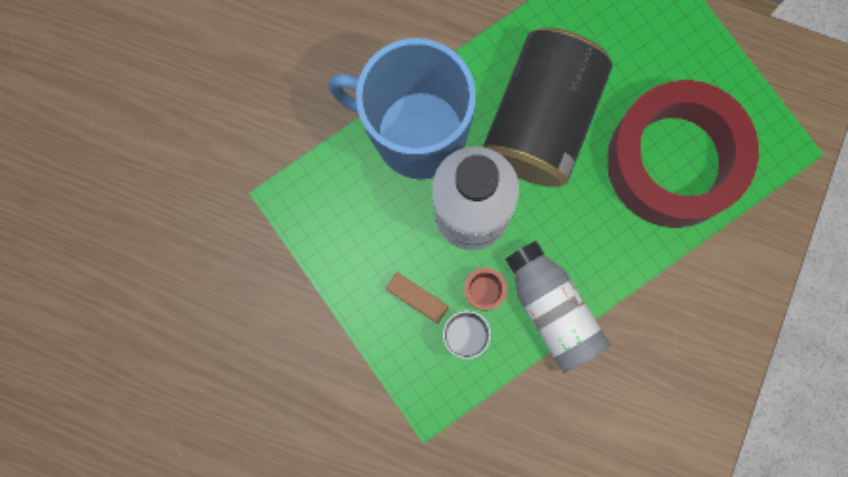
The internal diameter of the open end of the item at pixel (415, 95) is 7.8 cm.
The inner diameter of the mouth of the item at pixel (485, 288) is 2.7 cm.
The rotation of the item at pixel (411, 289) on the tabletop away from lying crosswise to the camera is 34°.
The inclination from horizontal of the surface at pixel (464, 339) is 0°.
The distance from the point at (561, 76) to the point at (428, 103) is 12.4 cm.
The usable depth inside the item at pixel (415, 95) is 10.8 cm.
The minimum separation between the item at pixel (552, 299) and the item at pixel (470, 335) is 3.3 cm.
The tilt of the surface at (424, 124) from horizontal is 0°.
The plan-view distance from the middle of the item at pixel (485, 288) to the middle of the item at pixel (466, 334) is 4.0 cm.
